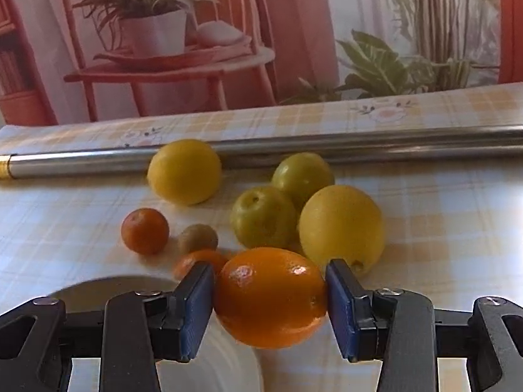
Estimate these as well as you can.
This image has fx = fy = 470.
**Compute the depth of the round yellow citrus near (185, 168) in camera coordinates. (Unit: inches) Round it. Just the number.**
15

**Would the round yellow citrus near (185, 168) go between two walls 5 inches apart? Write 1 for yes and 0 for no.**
1

